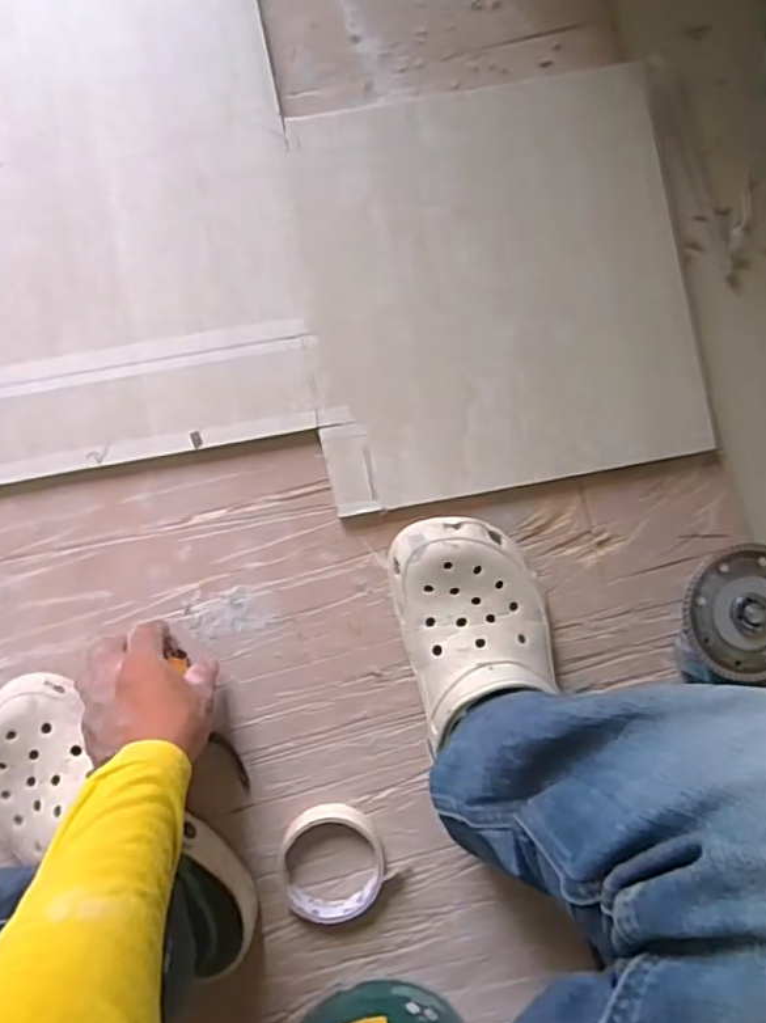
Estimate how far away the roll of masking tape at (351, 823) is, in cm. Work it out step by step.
Edges: (332, 802), (332, 926)
Actual size ≈ 10.0 cm
Size in the image = 926 - 802 = 124 px
Focal length ≈ 740 px
Depth = focal length * actual size / size in the image = 740 * 10.0 / 124 = 59.7 cm
